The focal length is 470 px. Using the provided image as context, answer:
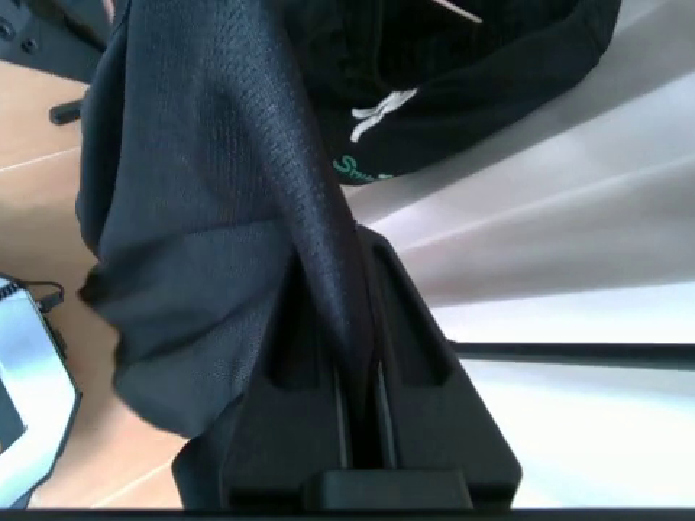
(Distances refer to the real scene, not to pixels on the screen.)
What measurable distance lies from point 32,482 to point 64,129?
2.502 feet

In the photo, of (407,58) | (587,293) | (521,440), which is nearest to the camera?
(407,58)

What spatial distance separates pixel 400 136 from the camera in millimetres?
584

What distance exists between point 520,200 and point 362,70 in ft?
1.051

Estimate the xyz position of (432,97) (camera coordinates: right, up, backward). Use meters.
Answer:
(0.089, 0.174, -0.506)

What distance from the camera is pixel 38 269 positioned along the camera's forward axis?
0.983m

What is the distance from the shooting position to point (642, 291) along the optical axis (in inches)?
21.33

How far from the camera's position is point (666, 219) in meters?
0.515

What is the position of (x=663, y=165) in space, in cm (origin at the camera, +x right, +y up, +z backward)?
(32.2, 9.7, -50.3)

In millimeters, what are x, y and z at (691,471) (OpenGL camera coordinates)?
(403, -248, -580)

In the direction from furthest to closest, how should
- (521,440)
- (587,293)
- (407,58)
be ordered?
(521,440)
(587,293)
(407,58)

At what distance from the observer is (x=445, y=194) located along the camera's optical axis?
0.714 m

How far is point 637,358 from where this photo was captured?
1.205 ft

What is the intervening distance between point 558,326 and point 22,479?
930 mm

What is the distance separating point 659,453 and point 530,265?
27.9 cm

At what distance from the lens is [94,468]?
41.07 inches

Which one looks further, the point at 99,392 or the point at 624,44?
the point at 99,392

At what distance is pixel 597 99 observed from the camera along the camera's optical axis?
471 mm

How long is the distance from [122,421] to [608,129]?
3.705ft

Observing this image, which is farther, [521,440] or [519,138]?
[521,440]

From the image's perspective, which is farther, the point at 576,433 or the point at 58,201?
the point at 58,201

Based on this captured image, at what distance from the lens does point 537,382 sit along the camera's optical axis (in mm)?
776

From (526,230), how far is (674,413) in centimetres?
27.6
